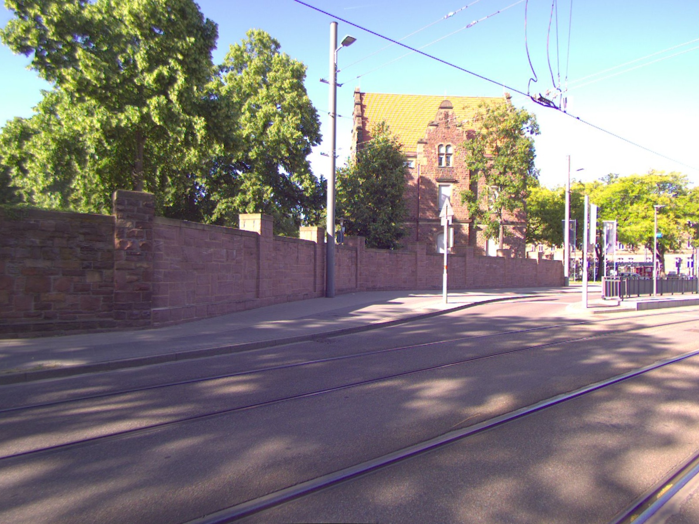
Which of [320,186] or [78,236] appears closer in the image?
[78,236]

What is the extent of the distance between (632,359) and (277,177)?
30306 mm

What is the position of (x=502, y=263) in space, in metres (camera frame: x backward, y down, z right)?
(-30.99, 0.11, 10.83)

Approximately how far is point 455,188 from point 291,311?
35.7m

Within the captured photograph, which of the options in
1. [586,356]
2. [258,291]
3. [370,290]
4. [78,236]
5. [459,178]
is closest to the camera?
[586,356]

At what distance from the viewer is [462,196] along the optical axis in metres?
39.8

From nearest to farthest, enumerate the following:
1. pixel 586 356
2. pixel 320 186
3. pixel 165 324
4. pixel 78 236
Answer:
pixel 586 356 < pixel 78 236 < pixel 165 324 < pixel 320 186

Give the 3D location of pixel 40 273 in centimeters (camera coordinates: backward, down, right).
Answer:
(-791, 21, -584)

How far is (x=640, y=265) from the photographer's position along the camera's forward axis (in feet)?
242

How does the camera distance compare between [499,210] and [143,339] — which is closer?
[143,339]

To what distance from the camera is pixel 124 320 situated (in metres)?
8.70

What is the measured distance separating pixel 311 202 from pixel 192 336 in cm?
2731

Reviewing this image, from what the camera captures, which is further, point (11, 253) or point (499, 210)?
point (499, 210)

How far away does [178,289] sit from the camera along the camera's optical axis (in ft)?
32.0

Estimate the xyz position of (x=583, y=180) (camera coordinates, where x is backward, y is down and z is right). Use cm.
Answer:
(-5596, -1003, 2972)

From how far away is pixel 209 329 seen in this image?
8.69m

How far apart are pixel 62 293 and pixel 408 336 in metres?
6.97

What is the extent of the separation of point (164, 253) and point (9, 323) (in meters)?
3.00

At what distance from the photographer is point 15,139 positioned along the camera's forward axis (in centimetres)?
1620

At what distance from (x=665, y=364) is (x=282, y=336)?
6.53 meters

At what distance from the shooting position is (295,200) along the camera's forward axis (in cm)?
3470

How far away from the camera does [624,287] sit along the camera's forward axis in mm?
21510

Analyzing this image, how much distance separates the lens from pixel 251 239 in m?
12.6
